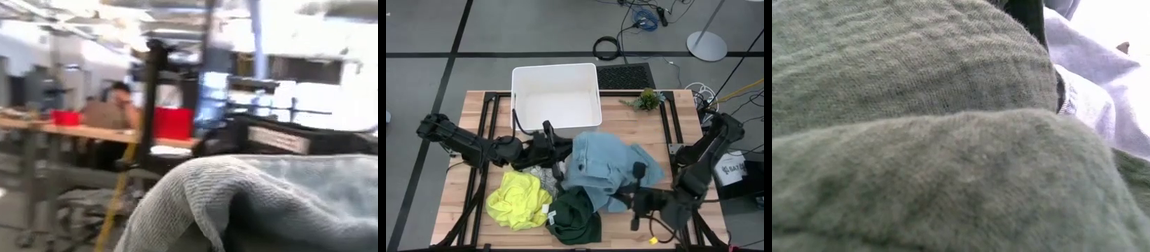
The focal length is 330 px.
How much distance separates the camera from the light blue garment located at (216, 241)? Give it in inches.
3.5 inches
